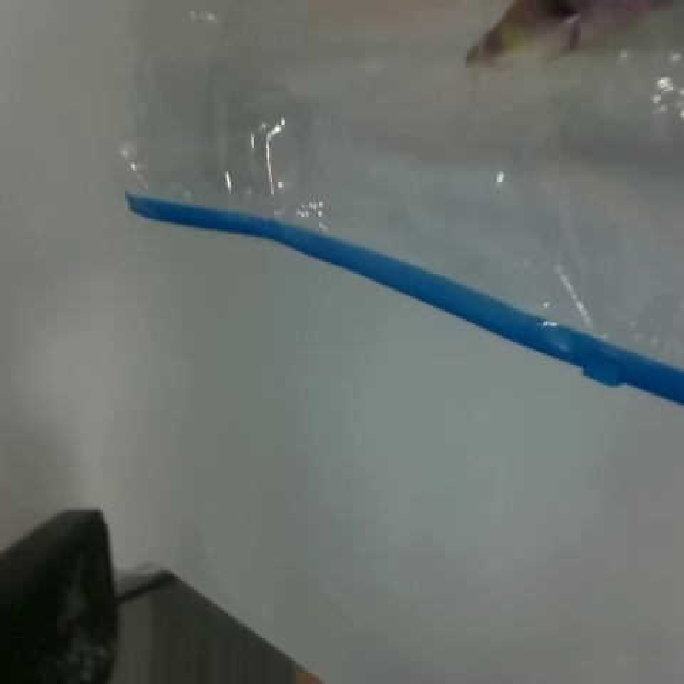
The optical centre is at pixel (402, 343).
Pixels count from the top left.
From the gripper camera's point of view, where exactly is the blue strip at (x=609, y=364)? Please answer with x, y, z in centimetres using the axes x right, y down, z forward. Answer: (7.5, 0.8, 31.7)
